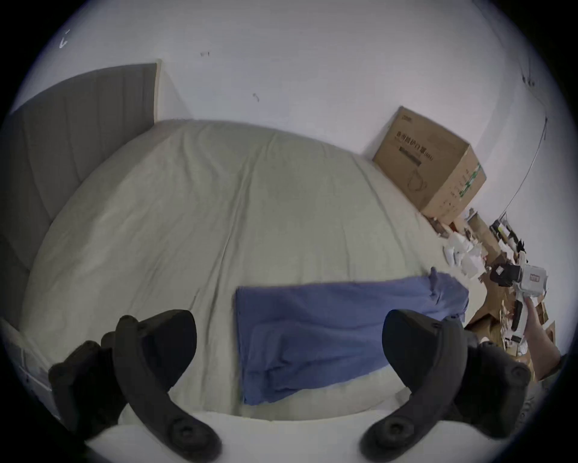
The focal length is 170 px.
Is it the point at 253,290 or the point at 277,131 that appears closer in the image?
the point at 253,290

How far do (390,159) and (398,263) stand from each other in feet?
3.026

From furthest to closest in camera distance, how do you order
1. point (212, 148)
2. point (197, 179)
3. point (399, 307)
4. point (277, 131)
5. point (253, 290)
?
1. point (277, 131)
2. point (212, 148)
3. point (197, 179)
4. point (399, 307)
5. point (253, 290)

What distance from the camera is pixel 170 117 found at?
2.226 feet

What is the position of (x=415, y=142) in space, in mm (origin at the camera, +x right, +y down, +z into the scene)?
(778, -555, 769)

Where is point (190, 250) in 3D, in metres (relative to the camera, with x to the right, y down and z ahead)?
(-0.167, 0.031, 0.259)

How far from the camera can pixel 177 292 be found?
0.208 m

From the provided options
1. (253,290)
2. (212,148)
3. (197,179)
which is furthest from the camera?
(212,148)

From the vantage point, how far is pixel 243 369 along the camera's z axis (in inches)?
6.70

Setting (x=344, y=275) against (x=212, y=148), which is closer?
(x=344, y=275)

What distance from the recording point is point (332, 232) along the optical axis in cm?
39.8

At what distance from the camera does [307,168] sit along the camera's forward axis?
0.605 metres

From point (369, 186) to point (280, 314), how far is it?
2.241 ft

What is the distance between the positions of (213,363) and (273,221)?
0.928 ft

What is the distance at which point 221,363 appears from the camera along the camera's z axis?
167 millimetres

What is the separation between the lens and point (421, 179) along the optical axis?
0.761 metres

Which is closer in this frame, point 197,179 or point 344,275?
point 344,275

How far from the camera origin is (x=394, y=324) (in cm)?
6.9

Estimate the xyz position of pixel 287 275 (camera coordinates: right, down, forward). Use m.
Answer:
(-0.002, 0.075, 0.286)

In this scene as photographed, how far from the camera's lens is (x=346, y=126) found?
0.935 m

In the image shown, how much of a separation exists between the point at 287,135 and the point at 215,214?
2.454 ft

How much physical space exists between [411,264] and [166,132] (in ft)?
3.497

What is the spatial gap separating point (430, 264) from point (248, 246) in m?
0.599
